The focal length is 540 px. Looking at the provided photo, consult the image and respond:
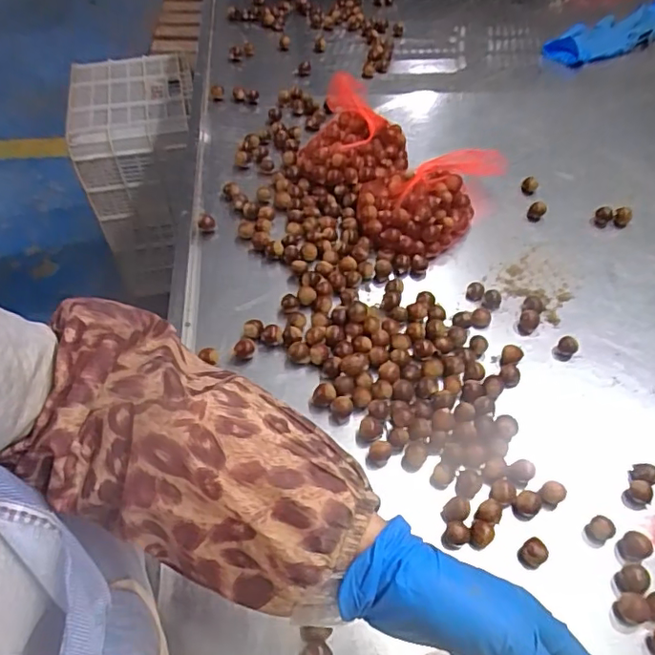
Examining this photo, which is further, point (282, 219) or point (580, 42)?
point (580, 42)

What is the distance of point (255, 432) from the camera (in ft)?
0.927

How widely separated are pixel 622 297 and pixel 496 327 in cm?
17.4

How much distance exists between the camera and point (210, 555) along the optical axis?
0.925 feet

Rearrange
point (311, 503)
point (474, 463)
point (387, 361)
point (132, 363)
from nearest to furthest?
point (311, 503) < point (132, 363) < point (474, 463) < point (387, 361)

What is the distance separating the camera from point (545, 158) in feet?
2.716

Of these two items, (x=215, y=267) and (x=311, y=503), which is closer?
(x=311, y=503)

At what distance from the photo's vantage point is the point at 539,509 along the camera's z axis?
499mm

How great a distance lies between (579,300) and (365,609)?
52.3 cm

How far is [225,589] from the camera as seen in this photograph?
28.5 cm

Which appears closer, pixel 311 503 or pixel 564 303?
pixel 311 503

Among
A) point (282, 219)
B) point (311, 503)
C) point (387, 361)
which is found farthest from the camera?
point (282, 219)

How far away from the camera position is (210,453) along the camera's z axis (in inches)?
10.64

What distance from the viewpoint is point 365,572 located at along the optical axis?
0.844ft

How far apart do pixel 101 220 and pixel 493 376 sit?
3.909ft

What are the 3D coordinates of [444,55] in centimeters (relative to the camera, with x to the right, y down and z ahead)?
(21.5, -50.0, 99.6)

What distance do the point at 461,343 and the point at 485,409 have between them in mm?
85

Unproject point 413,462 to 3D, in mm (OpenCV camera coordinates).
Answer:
(84, 132, 524)

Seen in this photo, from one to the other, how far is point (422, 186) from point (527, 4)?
0.758m

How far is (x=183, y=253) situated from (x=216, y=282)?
87.9 centimetres

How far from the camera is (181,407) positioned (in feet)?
0.925

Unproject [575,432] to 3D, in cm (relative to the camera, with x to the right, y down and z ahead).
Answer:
(25.9, 10.9, 56.4)

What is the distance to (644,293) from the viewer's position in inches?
26.51
